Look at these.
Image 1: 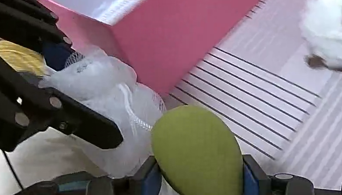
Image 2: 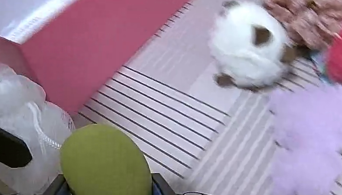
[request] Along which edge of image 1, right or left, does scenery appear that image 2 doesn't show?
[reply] left
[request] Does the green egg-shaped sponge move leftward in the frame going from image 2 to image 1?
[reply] no
